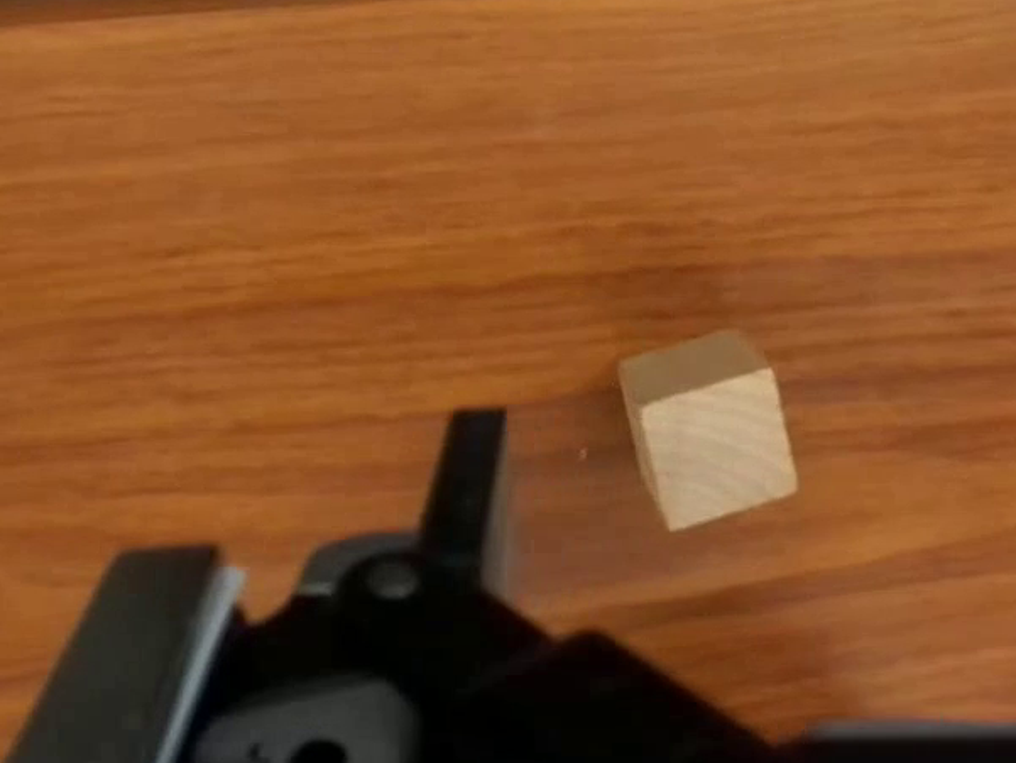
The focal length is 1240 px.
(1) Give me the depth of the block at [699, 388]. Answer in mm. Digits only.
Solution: 213
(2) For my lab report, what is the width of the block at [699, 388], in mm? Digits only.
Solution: 26
